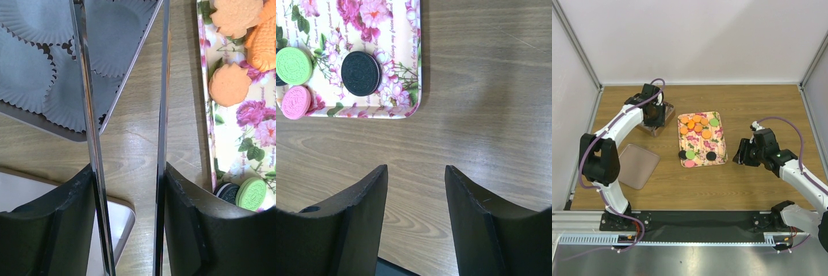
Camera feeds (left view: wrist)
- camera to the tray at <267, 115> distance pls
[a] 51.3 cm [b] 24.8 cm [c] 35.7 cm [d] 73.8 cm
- [b] 24.8 cm
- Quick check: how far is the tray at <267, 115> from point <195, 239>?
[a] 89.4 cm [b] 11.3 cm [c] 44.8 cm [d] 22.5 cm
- [d] 22.5 cm
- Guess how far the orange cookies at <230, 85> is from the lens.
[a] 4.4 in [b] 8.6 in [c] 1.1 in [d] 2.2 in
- [b] 8.6 in
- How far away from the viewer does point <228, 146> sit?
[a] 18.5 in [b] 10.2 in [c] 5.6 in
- [b] 10.2 in
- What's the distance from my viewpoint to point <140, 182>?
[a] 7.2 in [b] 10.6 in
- [b] 10.6 in
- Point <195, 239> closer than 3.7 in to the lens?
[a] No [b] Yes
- [b] Yes
